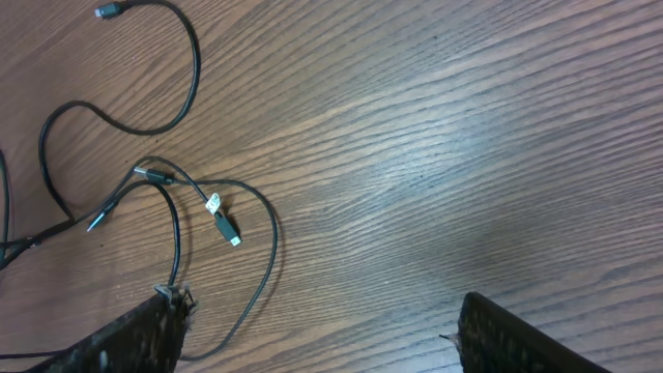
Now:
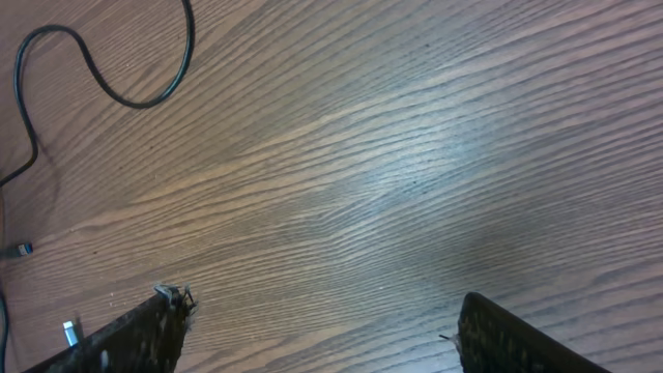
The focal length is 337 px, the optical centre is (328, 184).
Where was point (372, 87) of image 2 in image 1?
[379, 80]
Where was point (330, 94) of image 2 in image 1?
[337, 87]
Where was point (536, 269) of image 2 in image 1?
[544, 265]
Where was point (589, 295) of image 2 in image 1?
[598, 291]
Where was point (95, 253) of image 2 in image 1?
[102, 246]
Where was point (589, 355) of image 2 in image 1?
[596, 353]
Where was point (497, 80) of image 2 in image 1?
[506, 72]
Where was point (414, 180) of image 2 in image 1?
[421, 174]
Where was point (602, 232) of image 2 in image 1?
[612, 227]
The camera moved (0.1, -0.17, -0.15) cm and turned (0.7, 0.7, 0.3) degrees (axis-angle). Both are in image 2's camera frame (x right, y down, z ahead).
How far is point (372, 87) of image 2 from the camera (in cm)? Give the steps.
Match in image 1: (379, 80)
Lens distortion: small
Without the rotation = (379, 80) rotated by (-0.7, -0.7, -0.3) degrees = (374, 84)
Disparity in y = 84 - 87 = -3 px, too small to triangulate
Estimated depth ≈ 25.8 cm
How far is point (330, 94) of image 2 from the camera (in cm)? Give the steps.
Match in image 1: (337, 87)
Lens distortion: small
Without the rotation = (337, 87) rotated by (-0.7, -0.7, -0.3) degrees = (332, 91)
Disparity in y = 91 - 94 = -3 px, too small to triangulate
Estimated depth ≈ 27.0 cm
